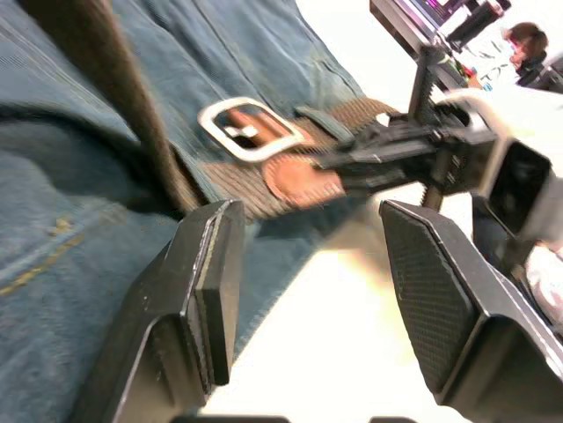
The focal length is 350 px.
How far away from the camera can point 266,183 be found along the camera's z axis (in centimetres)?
17.0

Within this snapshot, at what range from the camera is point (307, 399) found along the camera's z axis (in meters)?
0.145

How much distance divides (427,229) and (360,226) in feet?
0.524

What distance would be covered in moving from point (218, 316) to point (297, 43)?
0.327 m

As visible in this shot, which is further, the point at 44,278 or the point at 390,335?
the point at 390,335

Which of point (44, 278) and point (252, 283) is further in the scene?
point (252, 283)

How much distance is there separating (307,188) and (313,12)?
0.359 m

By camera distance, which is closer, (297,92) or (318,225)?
(318,225)

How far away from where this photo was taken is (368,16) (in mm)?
595

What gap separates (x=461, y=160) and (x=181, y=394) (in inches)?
6.72

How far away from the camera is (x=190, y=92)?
0.646 ft

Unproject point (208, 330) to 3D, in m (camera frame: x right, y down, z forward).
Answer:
(-0.013, 0.022, 0.063)

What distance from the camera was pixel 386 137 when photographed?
0.184 meters

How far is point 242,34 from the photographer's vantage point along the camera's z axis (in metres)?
0.276

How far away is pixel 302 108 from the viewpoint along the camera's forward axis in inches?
10.19

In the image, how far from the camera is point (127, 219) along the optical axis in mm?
110

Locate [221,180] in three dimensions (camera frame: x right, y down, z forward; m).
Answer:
(-0.028, -0.014, 0.164)

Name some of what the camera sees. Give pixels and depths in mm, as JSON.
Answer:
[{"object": "buckle", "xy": [250, 128], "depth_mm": 183}]
